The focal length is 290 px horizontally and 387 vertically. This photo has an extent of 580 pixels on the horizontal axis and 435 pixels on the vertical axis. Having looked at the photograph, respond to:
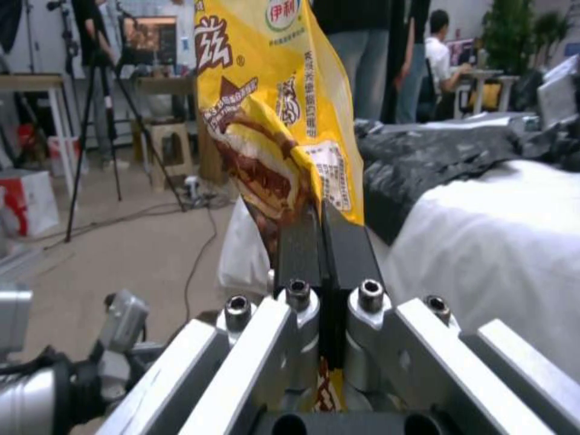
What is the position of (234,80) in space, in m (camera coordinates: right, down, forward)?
(-0.030, -0.054, 0.155)

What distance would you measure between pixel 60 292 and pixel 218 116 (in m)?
1.921

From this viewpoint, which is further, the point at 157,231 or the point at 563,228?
the point at 157,231

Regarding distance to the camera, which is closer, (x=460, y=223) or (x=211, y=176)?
(x=460, y=223)

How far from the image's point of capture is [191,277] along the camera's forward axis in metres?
1.652

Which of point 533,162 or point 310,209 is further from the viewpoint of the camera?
point 533,162

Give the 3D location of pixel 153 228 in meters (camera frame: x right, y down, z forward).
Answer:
(-1.057, 0.067, 2.250)

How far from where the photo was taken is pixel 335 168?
0.490 feet

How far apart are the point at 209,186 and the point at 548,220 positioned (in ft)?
9.126

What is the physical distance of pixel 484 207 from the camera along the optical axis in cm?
36.3

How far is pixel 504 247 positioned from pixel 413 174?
0.167 m

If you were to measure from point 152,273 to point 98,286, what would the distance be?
282 millimetres

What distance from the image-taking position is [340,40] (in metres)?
1.182

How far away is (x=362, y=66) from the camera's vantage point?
1244 millimetres

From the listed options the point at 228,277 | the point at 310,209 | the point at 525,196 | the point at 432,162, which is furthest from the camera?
the point at 228,277

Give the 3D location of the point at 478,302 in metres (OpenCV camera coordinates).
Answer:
(0.216, 0.074, 0.336)

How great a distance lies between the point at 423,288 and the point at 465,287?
0.055 meters

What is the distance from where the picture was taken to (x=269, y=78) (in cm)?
15.5

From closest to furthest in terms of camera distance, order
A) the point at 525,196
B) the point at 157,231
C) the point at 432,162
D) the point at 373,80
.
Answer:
1. the point at 525,196
2. the point at 432,162
3. the point at 373,80
4. the point at 157,231

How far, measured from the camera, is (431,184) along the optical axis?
443 mm

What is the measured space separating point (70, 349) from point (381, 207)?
1371mm

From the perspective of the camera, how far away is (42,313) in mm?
1451

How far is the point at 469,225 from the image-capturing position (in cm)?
36.2
